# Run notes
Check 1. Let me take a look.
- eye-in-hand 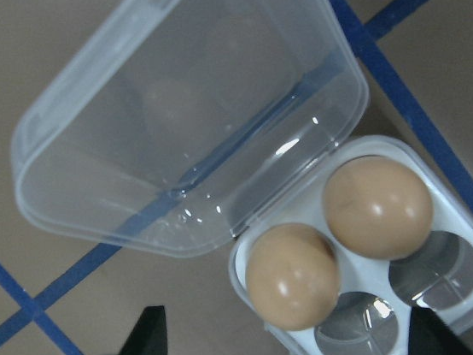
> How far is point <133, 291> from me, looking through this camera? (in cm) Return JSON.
{"estimate_cm": 23.0}
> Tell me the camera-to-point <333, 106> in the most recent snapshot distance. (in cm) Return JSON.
{"estimate_cm": 19.6}
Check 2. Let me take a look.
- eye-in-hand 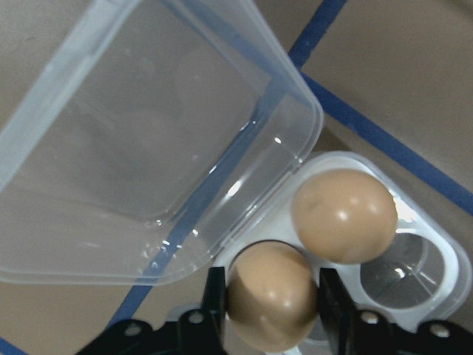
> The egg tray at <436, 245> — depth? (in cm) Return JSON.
{"estimate_cm": 16.6}
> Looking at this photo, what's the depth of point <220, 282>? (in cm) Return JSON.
{"estimate_cm": 13.7}
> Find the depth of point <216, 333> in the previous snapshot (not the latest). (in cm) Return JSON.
{"estimate_cm": 23.0}
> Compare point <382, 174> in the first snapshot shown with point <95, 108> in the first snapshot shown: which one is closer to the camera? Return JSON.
{"estimate": "point <382, 174> in the first snapshot shown"}
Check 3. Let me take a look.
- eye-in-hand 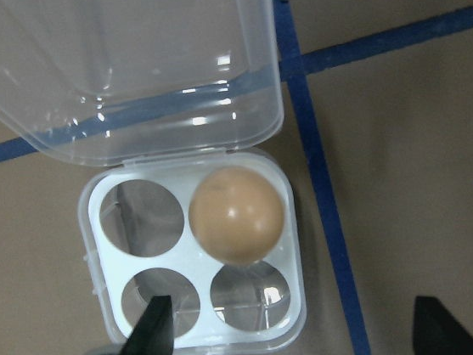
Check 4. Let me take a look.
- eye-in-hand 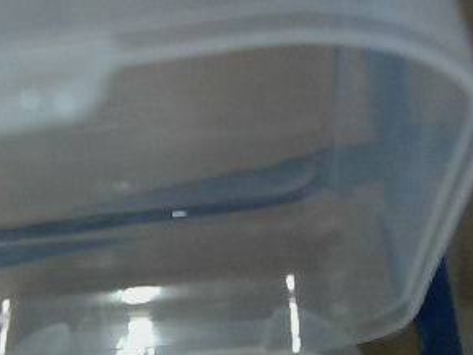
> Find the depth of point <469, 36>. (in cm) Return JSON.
{"estimate_cm": 17.2}
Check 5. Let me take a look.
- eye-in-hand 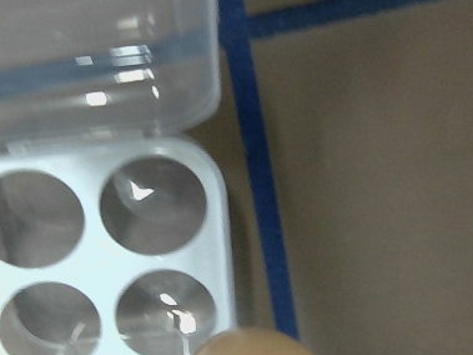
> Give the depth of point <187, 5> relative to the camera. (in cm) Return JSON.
{"estimate_cm": 22.4}
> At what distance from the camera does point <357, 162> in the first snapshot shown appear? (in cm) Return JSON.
{"estimate_cm": 16.4}
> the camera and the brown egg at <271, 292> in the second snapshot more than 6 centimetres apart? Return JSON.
{"estimate": true}
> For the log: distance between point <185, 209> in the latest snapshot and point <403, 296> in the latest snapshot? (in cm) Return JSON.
{"estimate_cm": 10.9}
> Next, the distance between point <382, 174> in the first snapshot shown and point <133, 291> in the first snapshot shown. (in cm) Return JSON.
{"estimate_cm": 15.5}
